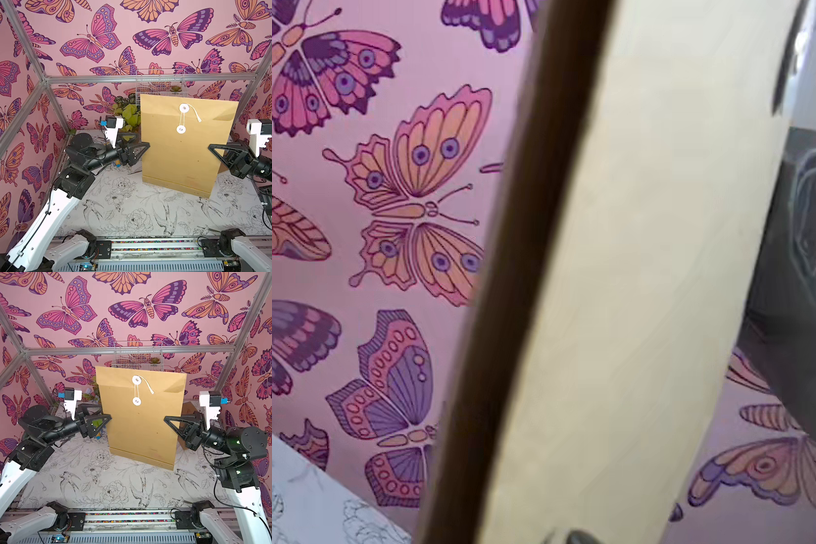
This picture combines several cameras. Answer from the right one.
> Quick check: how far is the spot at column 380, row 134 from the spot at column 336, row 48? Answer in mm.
105 millimeters
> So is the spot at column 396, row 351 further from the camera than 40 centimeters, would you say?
yep
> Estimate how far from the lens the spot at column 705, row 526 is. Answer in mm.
854 millimeters
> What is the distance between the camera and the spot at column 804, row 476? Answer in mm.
833 millimeters
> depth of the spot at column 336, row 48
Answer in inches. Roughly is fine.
28 inches
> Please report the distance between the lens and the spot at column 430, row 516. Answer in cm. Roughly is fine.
8 centimeters
